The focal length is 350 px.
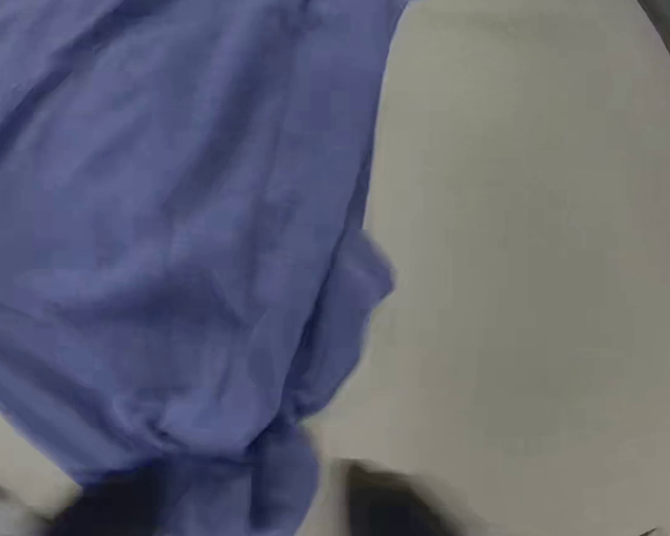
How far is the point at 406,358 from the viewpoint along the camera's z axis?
0.194 m

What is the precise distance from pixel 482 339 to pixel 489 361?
16mm

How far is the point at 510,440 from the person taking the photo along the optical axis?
21.2cm

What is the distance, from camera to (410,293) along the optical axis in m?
0.190

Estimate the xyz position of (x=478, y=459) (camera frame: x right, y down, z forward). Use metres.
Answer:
(0.107, 0.126, 0.211)

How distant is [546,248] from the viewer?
0.659ft

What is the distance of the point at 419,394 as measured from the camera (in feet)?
0.647

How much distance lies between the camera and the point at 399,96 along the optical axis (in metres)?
0.181

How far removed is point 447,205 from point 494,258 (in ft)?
0.136

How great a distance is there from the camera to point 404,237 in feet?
0.612

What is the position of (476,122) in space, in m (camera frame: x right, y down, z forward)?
(0.085, -0.084, 0.188)

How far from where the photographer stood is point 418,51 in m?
0.179

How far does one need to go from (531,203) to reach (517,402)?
125 millimetres

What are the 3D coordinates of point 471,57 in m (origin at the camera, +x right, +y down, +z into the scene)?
(0.088, -0.126, 0.183)

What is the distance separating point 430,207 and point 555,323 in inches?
4.55

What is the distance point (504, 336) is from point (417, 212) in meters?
0.091

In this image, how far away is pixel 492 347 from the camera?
7.87 inches

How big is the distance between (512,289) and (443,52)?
0.461 feet
